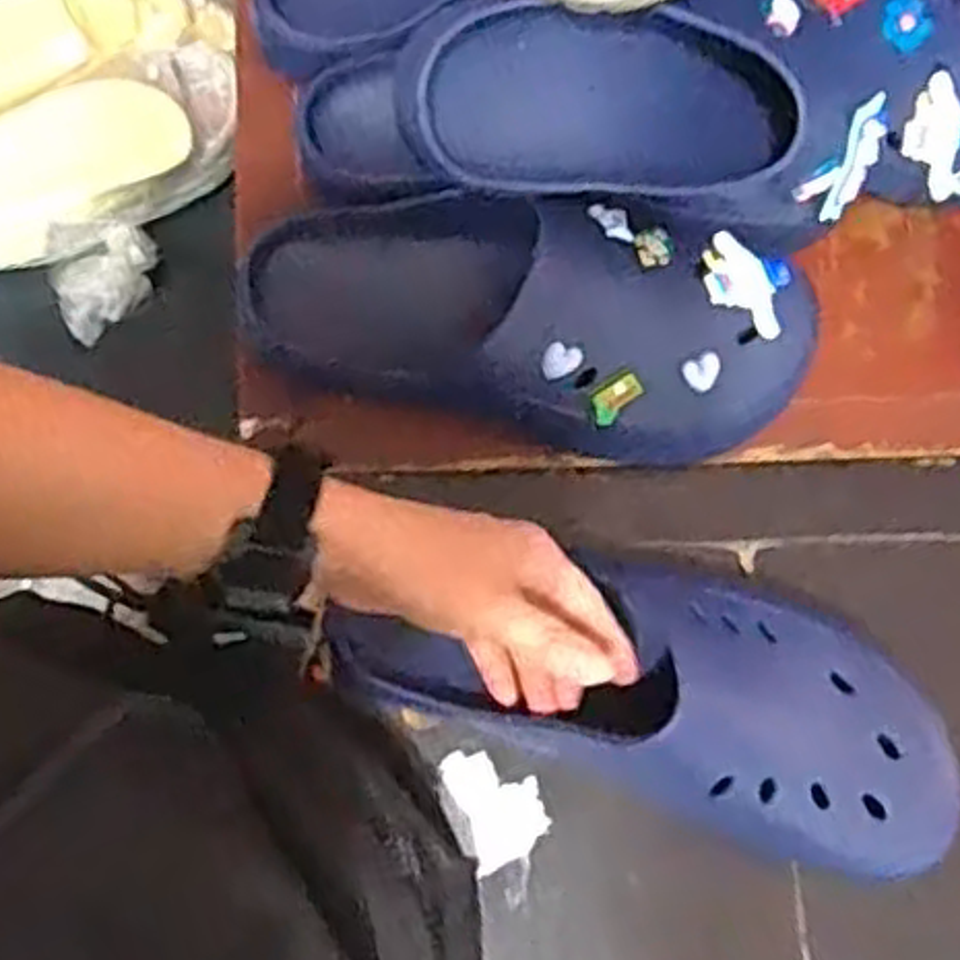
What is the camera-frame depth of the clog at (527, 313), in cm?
62.5
